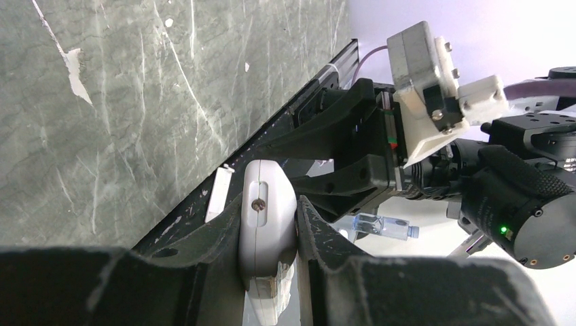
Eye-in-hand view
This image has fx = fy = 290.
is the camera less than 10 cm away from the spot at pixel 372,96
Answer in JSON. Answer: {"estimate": false}
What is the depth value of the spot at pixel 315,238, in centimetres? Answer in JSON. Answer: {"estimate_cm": 8.9}
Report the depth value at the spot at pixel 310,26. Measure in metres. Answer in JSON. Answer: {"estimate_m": 0.459}
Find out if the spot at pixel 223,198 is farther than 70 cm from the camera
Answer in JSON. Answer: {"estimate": false}
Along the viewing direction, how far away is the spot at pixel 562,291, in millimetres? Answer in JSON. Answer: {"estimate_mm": 990}
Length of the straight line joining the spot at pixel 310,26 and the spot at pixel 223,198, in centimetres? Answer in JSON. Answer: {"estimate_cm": 31.4}
